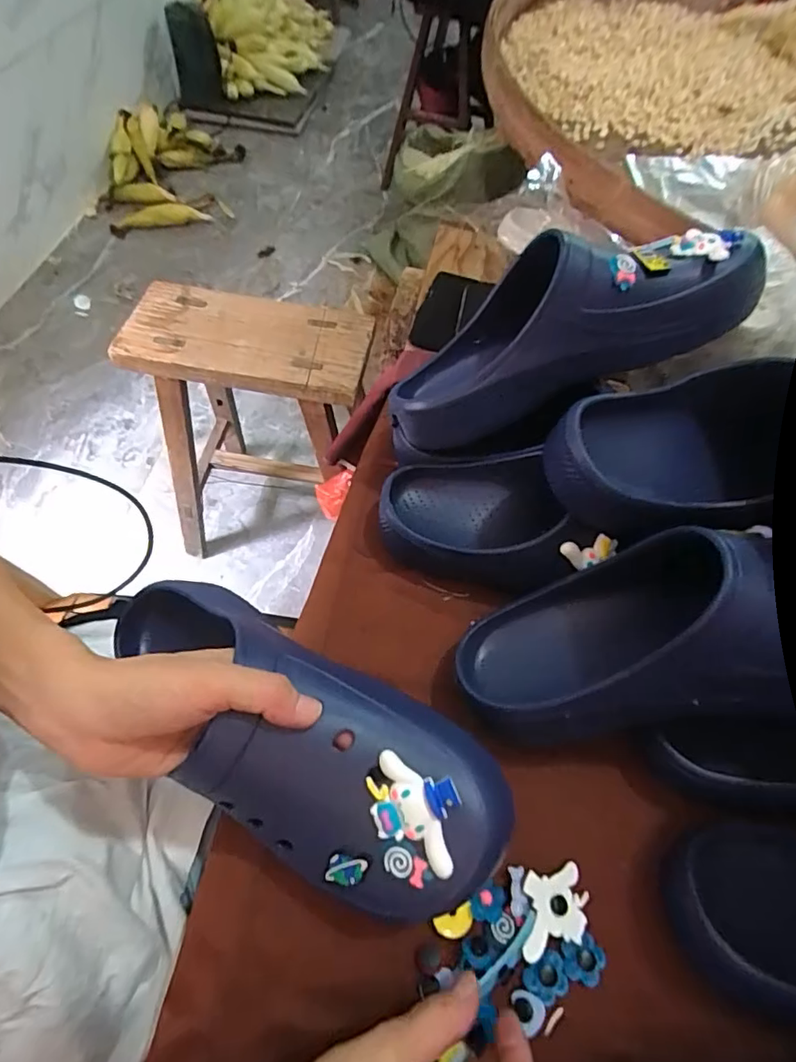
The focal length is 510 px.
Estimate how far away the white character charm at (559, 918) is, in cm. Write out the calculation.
Endpoints: (532, 870), (532, 964)
Actual span ≈ 5.6 cm
Span in pixels = 964 - 870 = 94 px
Distance = focal length × actual span / span in pixels = 510 × 5.6 / 94 = 30.4 cm
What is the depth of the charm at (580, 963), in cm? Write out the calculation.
Endpoints: (586, 931), (586, 987)
Actual span ≈ 3.3 cm
Span in pixels = 987 - 931 = 56 px
Distance = focal length × actual span / span in pixels = 510 × 3.3 / 56 = 30.1 cm
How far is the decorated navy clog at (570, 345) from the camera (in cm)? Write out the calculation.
Endpoints: (389, 405), (761, 243)
Actual span ≈ 29.7 cm
Span in pixels = √((761 - 389)² + (405 - 243)²) = 406 px
Distance = focal length × actual span / span in pixels = 510 × 29.7 / 406 = 37.3 cm
